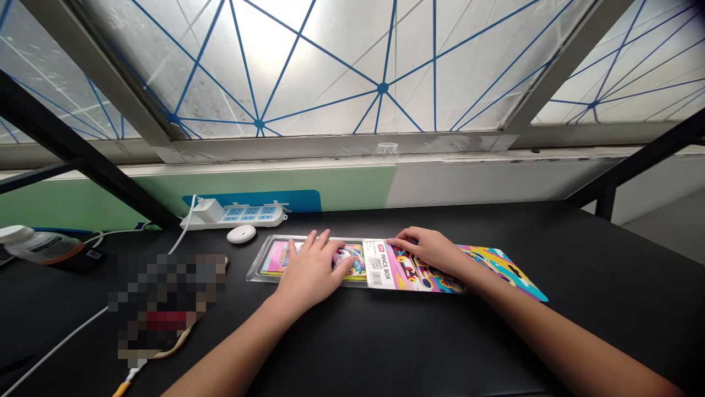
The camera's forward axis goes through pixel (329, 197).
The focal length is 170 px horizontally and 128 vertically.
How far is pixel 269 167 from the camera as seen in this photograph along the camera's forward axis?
0.425m

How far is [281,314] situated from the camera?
213 mm

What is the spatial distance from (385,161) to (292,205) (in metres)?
0.288

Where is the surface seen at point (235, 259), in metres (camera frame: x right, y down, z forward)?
(-0.192, 0.169, 0.355)

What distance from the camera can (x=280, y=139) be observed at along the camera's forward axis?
0.411m

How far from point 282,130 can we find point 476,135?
1.545 ft

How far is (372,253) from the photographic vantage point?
321 millimetres

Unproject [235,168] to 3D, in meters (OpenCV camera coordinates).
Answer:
(-0.228, -0.092, 0.424)

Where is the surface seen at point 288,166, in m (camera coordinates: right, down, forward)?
(-0.101, -0.099, 0.426)

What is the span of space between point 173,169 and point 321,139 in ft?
1.206

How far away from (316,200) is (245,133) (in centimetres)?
27.0

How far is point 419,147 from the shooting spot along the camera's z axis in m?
0.442

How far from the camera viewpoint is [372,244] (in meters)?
0.338

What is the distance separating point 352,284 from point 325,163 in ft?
1.086

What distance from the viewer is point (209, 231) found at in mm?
427

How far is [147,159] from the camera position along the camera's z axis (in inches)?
16.51

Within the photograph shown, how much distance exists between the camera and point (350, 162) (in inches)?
16.47

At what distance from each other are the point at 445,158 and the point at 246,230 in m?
0.516
